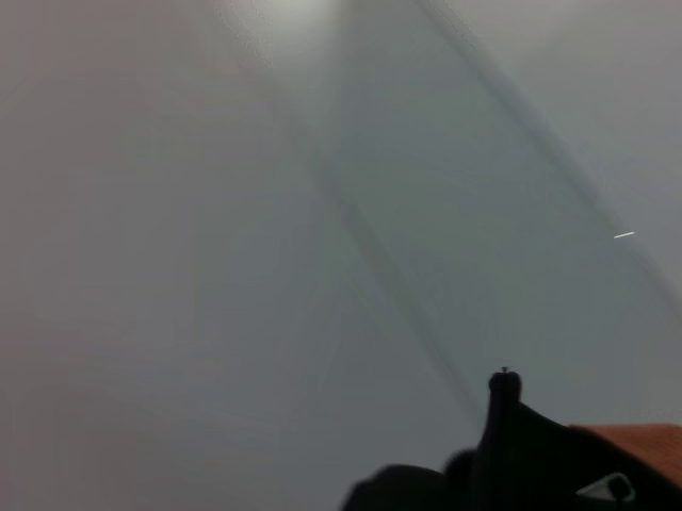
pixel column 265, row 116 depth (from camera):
654 millimetres
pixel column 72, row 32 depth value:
600 millimetres
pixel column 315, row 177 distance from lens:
652 millimetres
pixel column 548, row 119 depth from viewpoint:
745 millimetres
